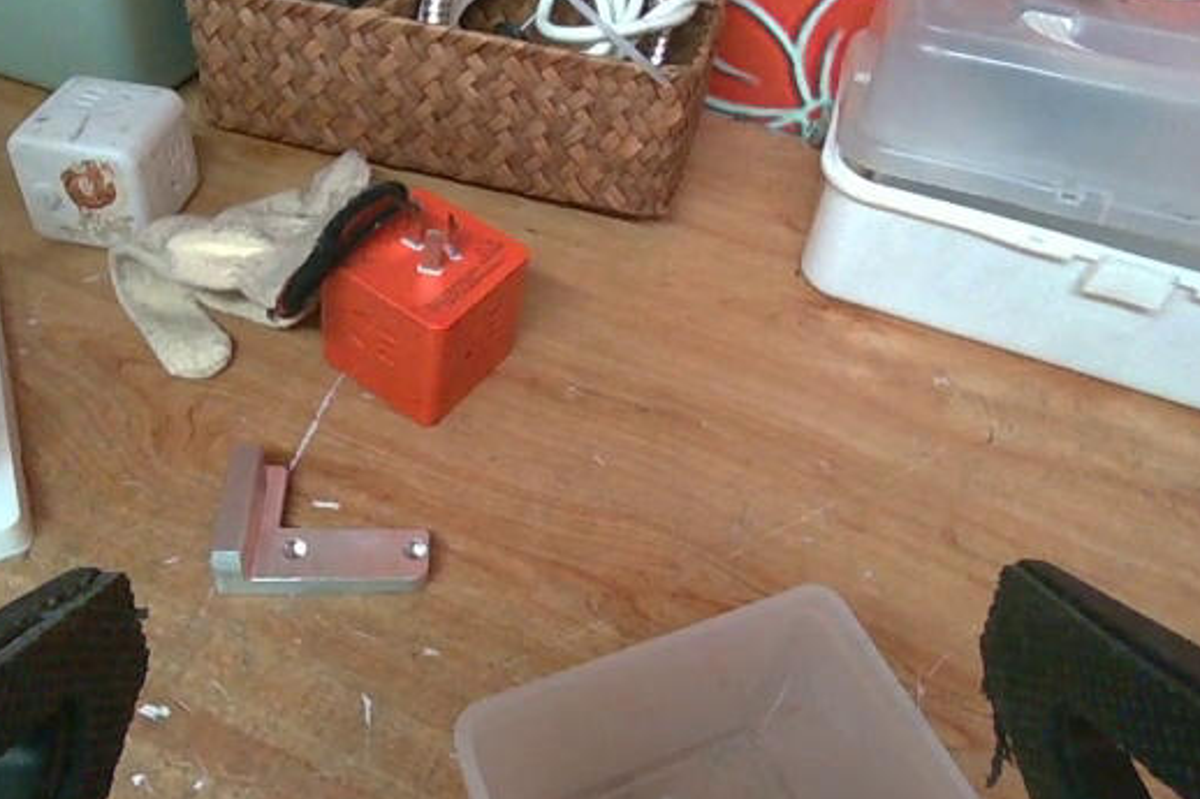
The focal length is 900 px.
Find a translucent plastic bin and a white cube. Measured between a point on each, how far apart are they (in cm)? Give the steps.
Translucent plastic bin: at (754, 732), depth: about 27.3 cm
White cube: at (105, 154), depth: about 37.5 cm
Difference across the image: about 31.5 cm
Depth difference = 37.5 - 27.3 = 10.2 cm
Distance = sqrt(difference across the image^2 + depth difference^2) = sqrt(31.5^2 + 10.2^2) = 33.1 cm
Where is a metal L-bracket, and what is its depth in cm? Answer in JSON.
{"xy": [260, 556], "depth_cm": 29.7}
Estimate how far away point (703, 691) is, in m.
0.246
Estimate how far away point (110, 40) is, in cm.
44.9
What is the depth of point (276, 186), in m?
0.461
